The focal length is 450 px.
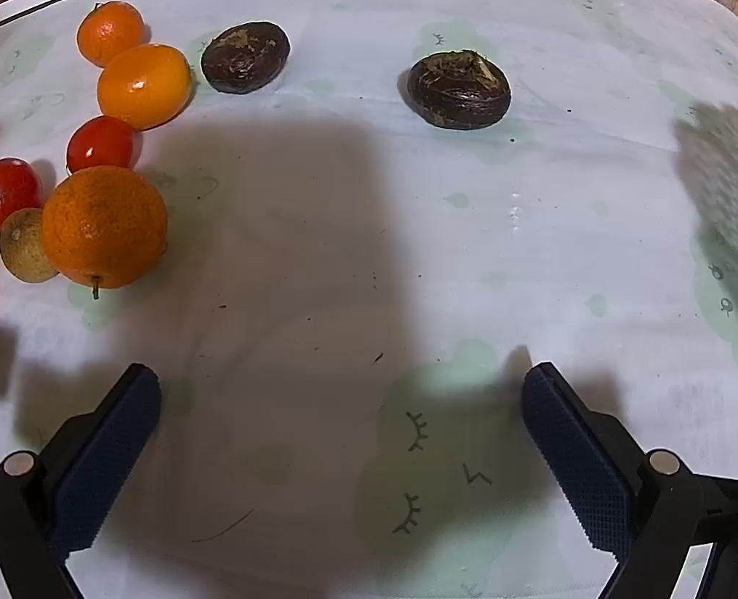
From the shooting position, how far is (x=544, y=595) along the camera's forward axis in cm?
9.1

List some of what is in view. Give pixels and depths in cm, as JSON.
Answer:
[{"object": "dark chestnut", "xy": [459, 90], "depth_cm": 15.3}]

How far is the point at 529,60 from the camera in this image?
0.650ft

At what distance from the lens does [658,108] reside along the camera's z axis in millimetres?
189

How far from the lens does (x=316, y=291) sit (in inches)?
5.13

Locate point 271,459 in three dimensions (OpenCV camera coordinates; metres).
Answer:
(-0.024, 0.041, 0.108)

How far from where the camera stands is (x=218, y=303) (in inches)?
5.00

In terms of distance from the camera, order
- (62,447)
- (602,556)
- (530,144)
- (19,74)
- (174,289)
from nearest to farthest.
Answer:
1. (62,447)
2. (602,556)
3. (174,289)
4. (530,144)
5. (19,74)

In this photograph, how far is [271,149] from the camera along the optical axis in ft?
0.519

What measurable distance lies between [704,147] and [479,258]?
0.163m

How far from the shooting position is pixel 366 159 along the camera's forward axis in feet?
0.515

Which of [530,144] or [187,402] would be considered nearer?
[187,402]

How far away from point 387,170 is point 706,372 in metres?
0.137

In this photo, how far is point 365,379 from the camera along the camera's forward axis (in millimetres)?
119

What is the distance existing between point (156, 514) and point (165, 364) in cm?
4.3

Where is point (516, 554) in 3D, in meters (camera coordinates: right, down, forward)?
(0.038, 0.066, 0.097)

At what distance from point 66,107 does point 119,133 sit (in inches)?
3.10

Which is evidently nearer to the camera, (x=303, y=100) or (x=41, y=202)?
(x=41, y=202)
